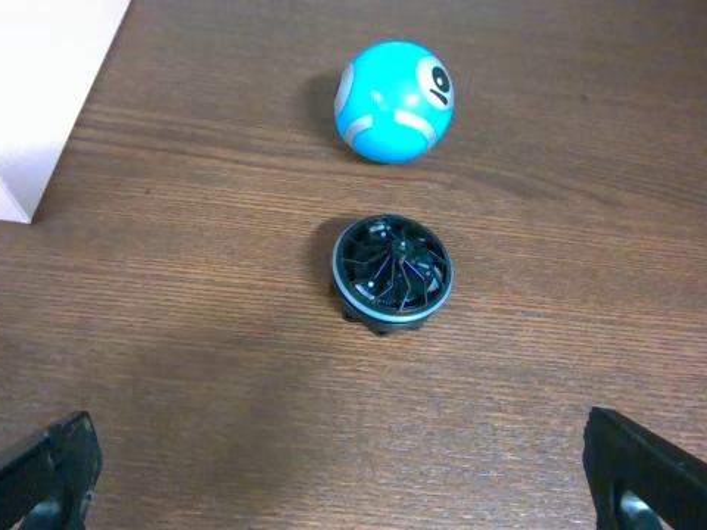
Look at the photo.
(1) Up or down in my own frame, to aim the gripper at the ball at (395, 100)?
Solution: up
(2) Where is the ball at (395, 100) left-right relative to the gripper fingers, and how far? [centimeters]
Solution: right 3.0 centimeters
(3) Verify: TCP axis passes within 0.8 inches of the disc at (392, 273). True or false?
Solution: false
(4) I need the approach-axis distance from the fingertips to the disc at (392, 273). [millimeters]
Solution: 112 millimeters
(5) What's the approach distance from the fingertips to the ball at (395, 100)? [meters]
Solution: 0.163 meters
